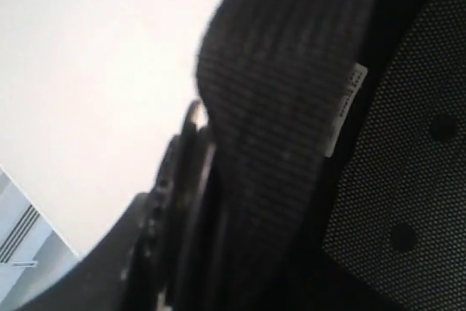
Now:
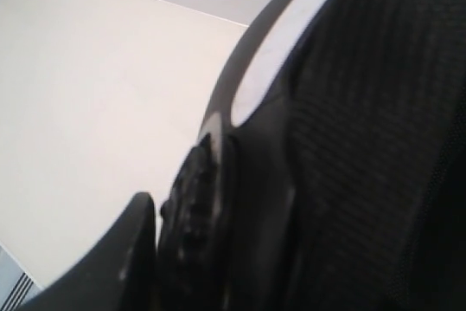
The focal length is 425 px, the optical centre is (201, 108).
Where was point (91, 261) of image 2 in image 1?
on the gripper
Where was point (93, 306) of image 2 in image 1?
on the gripper
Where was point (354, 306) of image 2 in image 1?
on the gripper
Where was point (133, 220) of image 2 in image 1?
on the gripper
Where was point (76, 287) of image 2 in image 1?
on the gripper
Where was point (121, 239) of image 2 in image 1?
on the gripper
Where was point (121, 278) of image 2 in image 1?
on the gripper
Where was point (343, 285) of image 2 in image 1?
on the gripper
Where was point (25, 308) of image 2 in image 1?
on the gripper
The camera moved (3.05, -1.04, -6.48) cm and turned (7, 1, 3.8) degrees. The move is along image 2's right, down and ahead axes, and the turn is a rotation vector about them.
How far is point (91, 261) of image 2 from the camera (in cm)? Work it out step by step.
Same point in image 1: it moves with the camera, so can't triangulate
Depth by eye: about 8.3 cm
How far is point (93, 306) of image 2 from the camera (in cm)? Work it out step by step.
Same point in image 1: it moves with the camera, so can't triangulate
Depth by eye: about 6.7 cm
